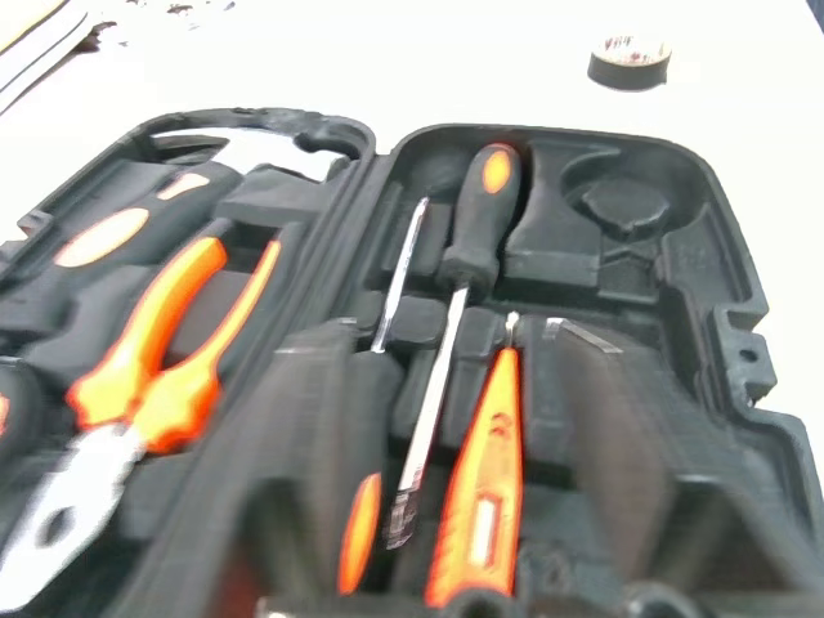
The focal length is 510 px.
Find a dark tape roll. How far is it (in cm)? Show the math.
Location: (630, 62)
Edges: (592, 55), (666, 69)
Apparent span = √((666 - 592)² + (69 - 55)²) = 75 px
Actual span ≈ 4.7 cm
Distance = focal length × actual span / apparent span = 510 × 4.7 / 75 = 32.0 cm
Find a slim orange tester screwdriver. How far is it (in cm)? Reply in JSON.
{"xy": [483, 478], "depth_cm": 13.1}
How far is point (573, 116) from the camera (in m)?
0.299
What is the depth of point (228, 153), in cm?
24.9
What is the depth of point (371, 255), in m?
0.198
